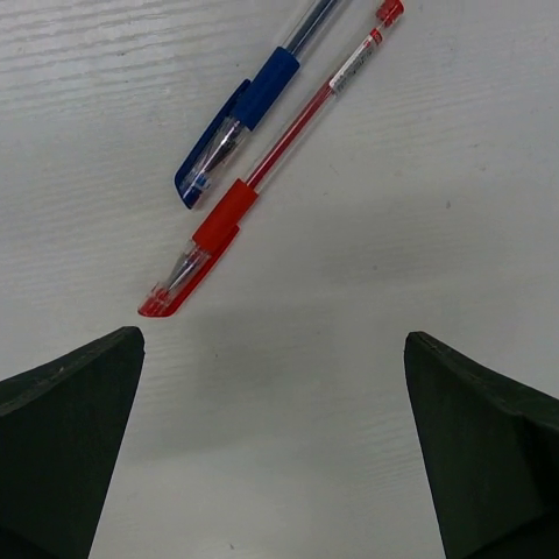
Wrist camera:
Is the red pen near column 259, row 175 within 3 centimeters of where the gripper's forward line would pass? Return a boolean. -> true
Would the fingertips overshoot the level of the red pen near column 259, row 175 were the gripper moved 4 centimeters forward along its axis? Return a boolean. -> false
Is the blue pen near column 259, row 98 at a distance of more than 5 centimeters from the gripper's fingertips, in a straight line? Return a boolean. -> true
